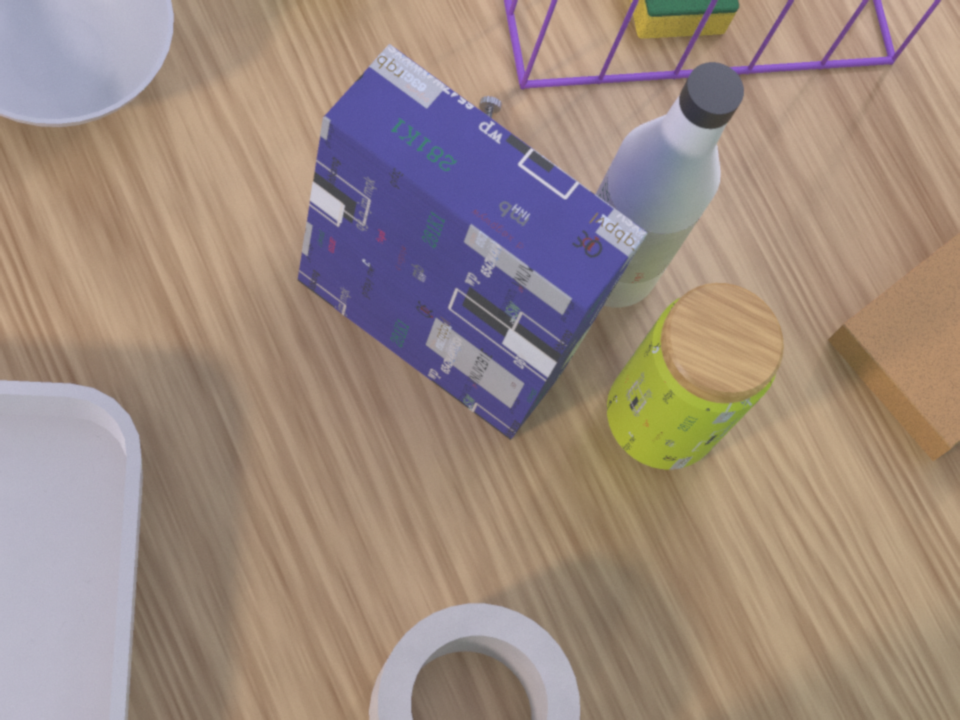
Report the depth value at the box at pixel x=457, y=241. around 880 mm
Estimate the distance from the camera to the jar at pixel x=695, y=375. around 933 mm
How far from the camera would you say pixel x=83, y=445 is? around 1005 mm
distance from camera to the bottle at pixel x=670, y=174? around 940 mm
What's the distance from my viewpoint to pixel x=316, y=301? around 1061 mm
Is pixel x=784, y=506 more distant from the camera than 2000 mm? nope
